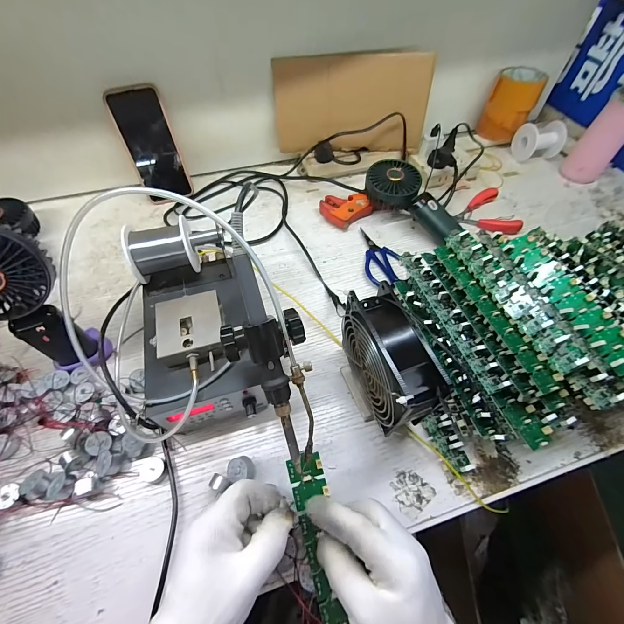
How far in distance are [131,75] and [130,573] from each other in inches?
26.32

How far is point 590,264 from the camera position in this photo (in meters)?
0.405

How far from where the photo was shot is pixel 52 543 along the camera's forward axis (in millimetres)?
292

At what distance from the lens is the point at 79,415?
0.342 metres

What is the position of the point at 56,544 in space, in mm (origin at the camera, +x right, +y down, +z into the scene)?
(-238, 216, 291)

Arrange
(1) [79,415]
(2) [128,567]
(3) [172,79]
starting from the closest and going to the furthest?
1. (2) [128,567]
2. (1) [79,415]
3. (3) [172,79]

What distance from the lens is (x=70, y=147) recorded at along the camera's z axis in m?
0.553

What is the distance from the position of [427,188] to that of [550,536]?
0.859 meters

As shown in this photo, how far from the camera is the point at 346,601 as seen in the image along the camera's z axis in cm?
22.7

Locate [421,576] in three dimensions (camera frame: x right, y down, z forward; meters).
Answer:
(0.079, 0.191, 0.226)

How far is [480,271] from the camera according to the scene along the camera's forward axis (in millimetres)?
365

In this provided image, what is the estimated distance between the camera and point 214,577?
8.43 inches

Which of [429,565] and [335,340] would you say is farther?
[335,340]

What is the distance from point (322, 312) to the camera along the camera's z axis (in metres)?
0.438

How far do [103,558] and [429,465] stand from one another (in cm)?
32.3

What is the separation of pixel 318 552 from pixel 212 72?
0.712 meters

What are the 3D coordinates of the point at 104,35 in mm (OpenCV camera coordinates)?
(-307, -408, 462)

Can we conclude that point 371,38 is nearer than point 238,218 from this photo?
No

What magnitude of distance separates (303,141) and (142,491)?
57.5cm

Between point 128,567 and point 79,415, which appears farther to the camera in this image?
point 79,415

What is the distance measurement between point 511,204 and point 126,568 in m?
0.724

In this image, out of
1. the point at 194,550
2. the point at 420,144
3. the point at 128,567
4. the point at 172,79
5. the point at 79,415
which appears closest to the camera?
the point at 194,550

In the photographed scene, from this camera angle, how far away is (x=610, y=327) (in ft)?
1.044
